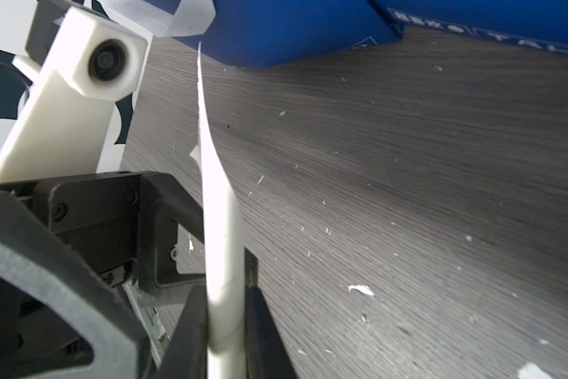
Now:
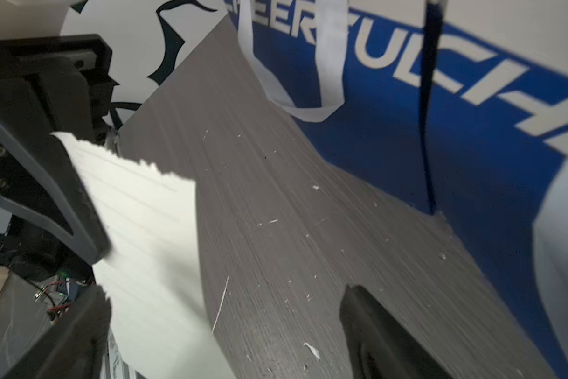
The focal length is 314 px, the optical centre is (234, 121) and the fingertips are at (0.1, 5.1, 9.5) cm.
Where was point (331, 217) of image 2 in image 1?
[309, 128]
